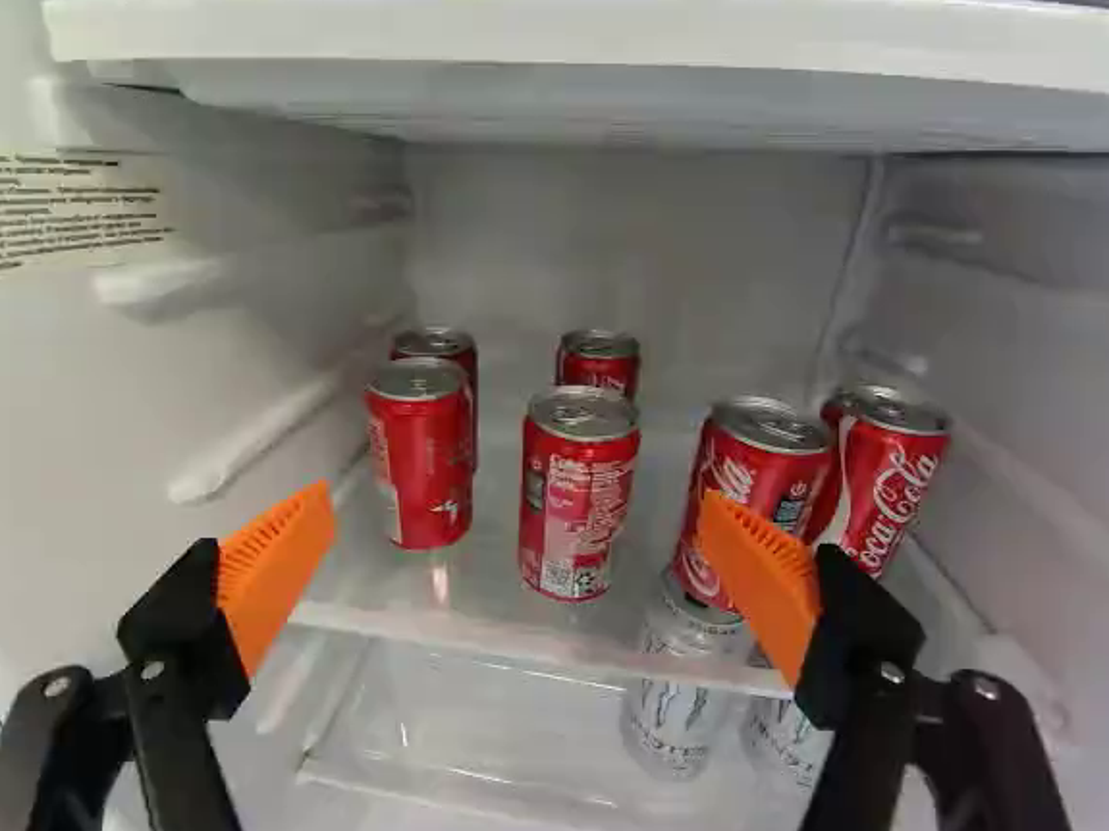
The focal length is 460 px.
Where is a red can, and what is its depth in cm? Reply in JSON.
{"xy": [577, 498], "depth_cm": 21.3}
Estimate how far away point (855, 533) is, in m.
0.245
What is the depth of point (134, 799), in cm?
18.7
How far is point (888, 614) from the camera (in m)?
0.106
